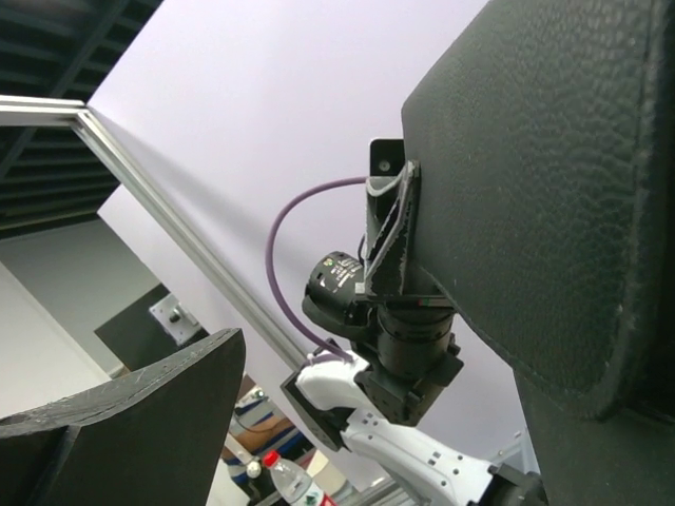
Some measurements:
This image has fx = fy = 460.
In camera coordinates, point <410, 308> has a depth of 280 mm.
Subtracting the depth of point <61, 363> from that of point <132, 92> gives -2092 mm.
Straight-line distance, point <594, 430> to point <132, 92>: 873 mm.
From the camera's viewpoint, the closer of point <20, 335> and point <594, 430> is point <594, 430>.
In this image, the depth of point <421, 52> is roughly 638 mm.
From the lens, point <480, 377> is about 751 mm away.
